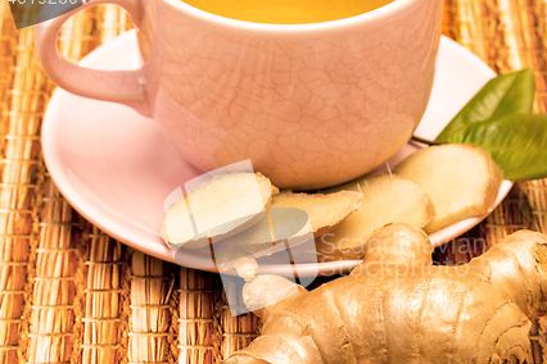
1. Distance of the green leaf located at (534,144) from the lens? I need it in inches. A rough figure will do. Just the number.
13
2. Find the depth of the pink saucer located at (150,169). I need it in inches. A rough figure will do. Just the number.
13
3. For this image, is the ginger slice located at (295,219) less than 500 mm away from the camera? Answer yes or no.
Yes.
